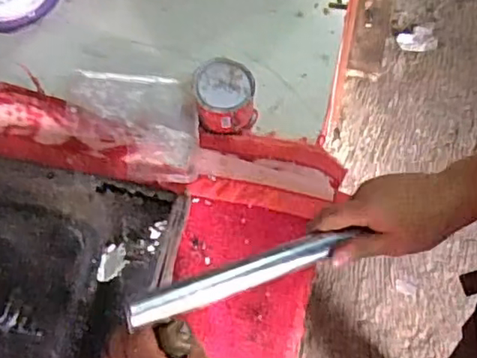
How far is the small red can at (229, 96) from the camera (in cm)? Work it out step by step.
Opposite edges: (224, 58), (224, 134)
Physical span ≈ 9.3 cm
Span in pixels = 134 - 58 = 76 px
Focal length ≈ 590 px
Depth = focal length * physical span / span in pixels = 590 * 9.3 / 76 = 72.2 cm
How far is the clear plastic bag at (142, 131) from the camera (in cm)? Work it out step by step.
Opposite edges: (68, 101), (193, 101)
Physical span ≈ 15.3 cm
Span in pixels = 193 - 68 = 125 px
Depth = focal length * physical span / span in pixels = 590 * 15.3 / 125 = 72.2 cm
